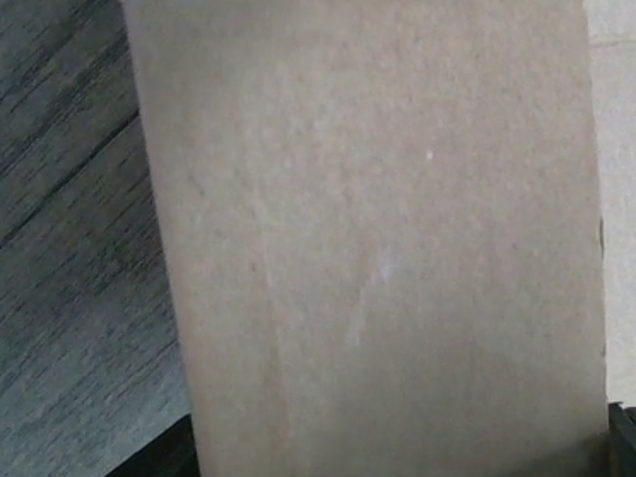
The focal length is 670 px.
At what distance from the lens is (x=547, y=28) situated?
78 mm

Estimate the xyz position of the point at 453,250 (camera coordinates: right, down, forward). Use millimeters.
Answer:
(16, 1, 78)

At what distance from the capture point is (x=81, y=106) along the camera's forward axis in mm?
144

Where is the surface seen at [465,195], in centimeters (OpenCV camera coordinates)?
(1.7, -0.5, 7.8)

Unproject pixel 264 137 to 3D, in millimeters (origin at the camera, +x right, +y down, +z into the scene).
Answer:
(-5, -10, 69)

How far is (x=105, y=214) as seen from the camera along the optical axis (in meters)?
0.148

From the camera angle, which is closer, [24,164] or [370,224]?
[370,224]

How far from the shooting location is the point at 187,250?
0.067m

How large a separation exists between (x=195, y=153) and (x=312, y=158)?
12 mm

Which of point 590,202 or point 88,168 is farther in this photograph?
point 88,168

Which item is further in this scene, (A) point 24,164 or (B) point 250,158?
(A) point 24,164

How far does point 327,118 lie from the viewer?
7.1cm

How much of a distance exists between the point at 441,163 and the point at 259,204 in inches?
0.86

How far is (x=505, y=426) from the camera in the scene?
0.082m

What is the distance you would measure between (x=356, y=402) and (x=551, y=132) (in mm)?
40

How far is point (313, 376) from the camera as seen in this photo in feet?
0.242

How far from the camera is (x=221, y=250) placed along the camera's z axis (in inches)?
2.70

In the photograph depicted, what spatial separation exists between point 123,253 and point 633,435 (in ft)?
0.356

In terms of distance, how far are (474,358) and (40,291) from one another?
4.06 inches

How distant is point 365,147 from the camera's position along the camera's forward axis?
7.3cm
